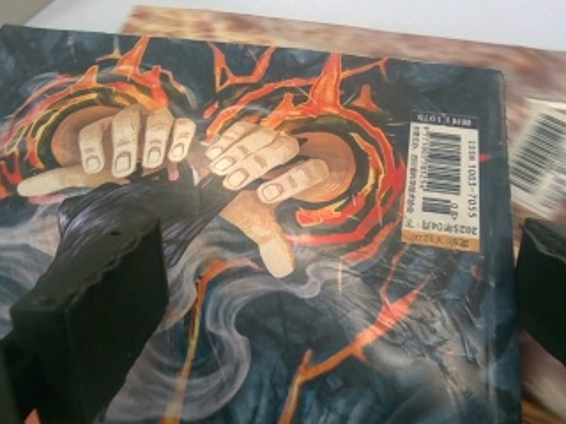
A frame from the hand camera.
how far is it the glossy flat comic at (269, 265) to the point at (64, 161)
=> A string stretched from the glossy flat comic at (269, 265) to the point at (64, 161) would measure 0.064 m.
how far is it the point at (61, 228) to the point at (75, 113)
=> A string stretched from the point at (61, 228) to the point at (75, 113) would measure 0.037 m.
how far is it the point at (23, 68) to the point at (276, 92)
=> A string stretched from the point at (23, 68) to the point at (276, 92) would measure 0.086 m.
